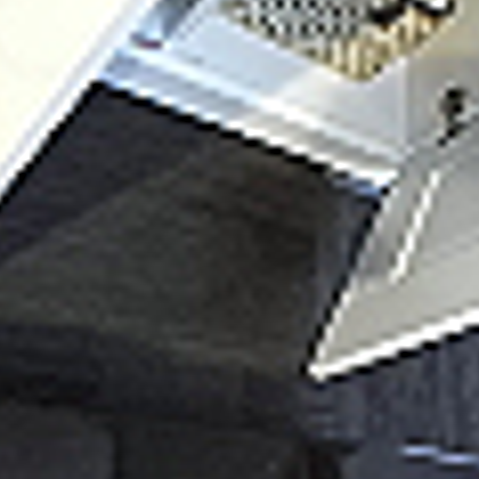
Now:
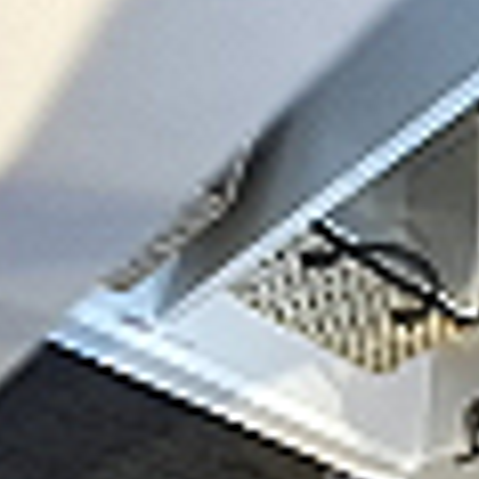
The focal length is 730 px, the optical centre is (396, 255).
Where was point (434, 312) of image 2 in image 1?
[409, 8]
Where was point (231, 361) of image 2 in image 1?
[238, 75]
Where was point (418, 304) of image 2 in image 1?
[395, 2]
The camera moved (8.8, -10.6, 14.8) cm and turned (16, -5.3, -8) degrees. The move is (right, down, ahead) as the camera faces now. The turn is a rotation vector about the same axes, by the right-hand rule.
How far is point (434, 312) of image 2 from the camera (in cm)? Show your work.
Same point in image 1: (409, 8)
Lens distortion: small
Corrected for the turn = (409, 8) rotated by (-16, 5.3, 8) degrees = (494, 228)
Parallax in y = 228 - 312 = -84 px
Pixels from centre = 228 - 255 = -27 px
Depth = (focal length · move down - pixels from centre · move ahead) / parallax = (730 · (-10.6) - (-27) · 14.8) / (-84) = (-7738 - (-399.6)) / (-84) = -7338.4 / (-84) = 87.4 cm
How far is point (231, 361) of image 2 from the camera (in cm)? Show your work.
Same point in image 1: (238, 75)
Lens distortion: small
Corrected for the turn = (238, 75) rotated by (-16, 5.3, 8) degrees = (323, 268)
Parallax in y = 268 - 361 = -93 px
Pixels from centre = 268 - 255 = 13 px
Depth = (focal length · move down - pixels from centre · move ahead) / parallax = (730 · (-10.6) - 13 · 14.8) / (-93) = (-7738 - 192.4) / (-93) = -7930.4 / (-93) = 85.3 cm
